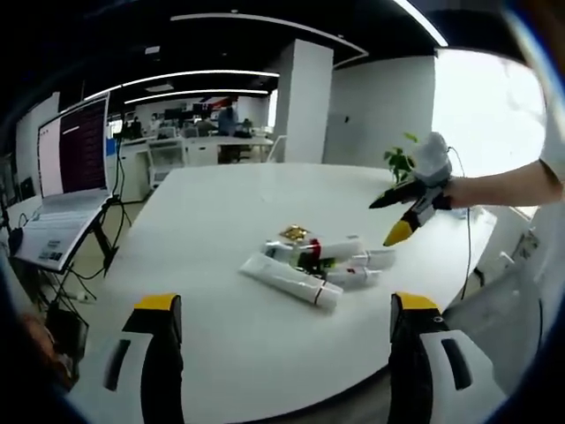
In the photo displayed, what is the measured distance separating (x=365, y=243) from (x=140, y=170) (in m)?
2.630

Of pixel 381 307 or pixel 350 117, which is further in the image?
pixel 350 117

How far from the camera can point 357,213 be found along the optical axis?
0.634 m

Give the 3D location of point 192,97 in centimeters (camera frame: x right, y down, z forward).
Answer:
(-284.2, -347.9, 440.2)

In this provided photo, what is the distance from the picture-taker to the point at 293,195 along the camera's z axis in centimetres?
72.9

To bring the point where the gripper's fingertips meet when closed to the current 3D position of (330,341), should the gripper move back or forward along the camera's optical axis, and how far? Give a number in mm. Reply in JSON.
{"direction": "forward", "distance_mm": 99}

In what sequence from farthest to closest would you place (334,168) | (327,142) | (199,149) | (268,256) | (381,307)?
(327,142) > (199,149) > (334,168) > (268,256) > (381,307)

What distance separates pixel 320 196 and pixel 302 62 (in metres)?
2.771

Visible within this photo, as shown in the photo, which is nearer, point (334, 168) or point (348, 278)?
point (348, 278)

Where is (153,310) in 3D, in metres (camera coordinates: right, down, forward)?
(-0.069, 0.051, 0.069)

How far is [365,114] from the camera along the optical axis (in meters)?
2.785

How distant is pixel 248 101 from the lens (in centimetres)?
508.5

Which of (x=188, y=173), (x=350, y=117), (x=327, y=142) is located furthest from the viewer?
(x=327, y=142)

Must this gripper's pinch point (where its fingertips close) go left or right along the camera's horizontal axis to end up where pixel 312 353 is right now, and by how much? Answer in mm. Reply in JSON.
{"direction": "right", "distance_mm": 39}

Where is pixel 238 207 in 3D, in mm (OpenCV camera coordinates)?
(-155, -16, 600)

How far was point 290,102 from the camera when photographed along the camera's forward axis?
2558mm

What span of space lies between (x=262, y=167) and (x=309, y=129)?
7.027 ft

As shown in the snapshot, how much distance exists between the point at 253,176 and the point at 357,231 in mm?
606

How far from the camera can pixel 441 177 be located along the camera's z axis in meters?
0.224

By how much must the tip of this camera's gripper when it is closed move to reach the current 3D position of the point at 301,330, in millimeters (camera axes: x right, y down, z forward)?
(26, 129, 117)

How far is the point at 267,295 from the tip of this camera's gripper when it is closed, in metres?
0.203

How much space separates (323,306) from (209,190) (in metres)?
0.620

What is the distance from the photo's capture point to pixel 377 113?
254.5cm

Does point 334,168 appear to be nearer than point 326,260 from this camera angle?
No

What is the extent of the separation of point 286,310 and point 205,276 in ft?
0.542

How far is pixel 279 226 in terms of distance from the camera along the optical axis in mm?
511

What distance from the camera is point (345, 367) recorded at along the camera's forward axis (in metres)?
0.182
